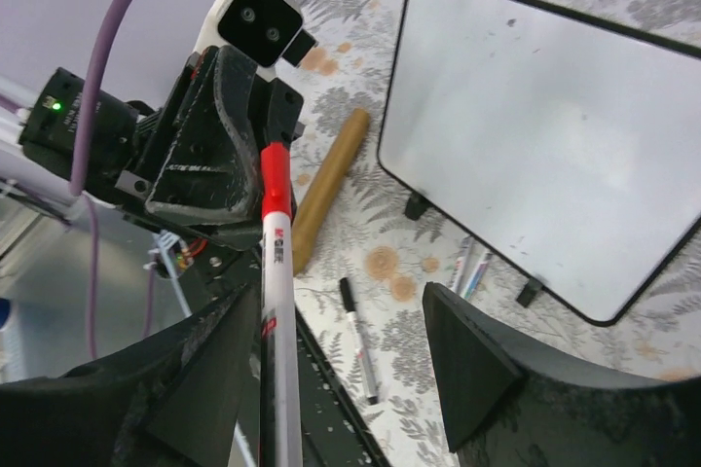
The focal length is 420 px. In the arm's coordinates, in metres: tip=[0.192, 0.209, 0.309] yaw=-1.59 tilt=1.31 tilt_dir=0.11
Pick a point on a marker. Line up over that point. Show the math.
Marker: at (367, 375)
Where the gripper would land: (482, 370)
Error right in the picture ≈ -0.116 m
Error up in the picture ≈ 0.000 m
Picture right, in the arm's axes = (cos(yaw), sin(yaw)) = (cos(-1.59), sin(-1.59)) = (-0.019, -1.000)
Picture up, in the arm's axes = (-sin(yaw), cos(yaw)) = (1.000, -0.019)
Move = error right · picture right + error up · picture up = -0.116 · (-0.019, -1.000) + 0.000 · (1.000, -0.019) = (0.002, 0.116) m
New position = tip + move = (0.192, 0.209) + (0.002, 0.116) = (0.194, 0.325) m
Length of the move = √(0.002² + 0.116²) = 0.116 m
Lined up already (within 0.02 m)? 0.116 ≥ 0.02, so no
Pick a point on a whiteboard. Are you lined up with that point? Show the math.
Whiteboard: at (566, 131)
Where the gripper would land: (482, 370)
Error right in the picture ≈ 0.101 m
Error up in the picture ≈ 0.156 m
Picture right, in the arm's axes = (cos(yaw), sin(yaw)) = (cos(-1.59), sin(-1.59)) = (-0.019, -1.000)
Picture up, in the arm's axes = (-sin(yaw), cos(yaw)) = (1.000, -0.019)
Move = error right · picture right + error up · picture up = 0.101 · (-0.019, -1.000) + 0.156 · (1.000, -0.019) = (0.154, -0.104) m
New position = tip + move = (0.192, 0.209) + (0.154, -0.104) = (0.346, 0.105) m
Length of the move = √(0.154² + (-0.104)²) = 0.186 m
Lined up (within 0.02 m)? 0.186 ≥ 0.02, so no
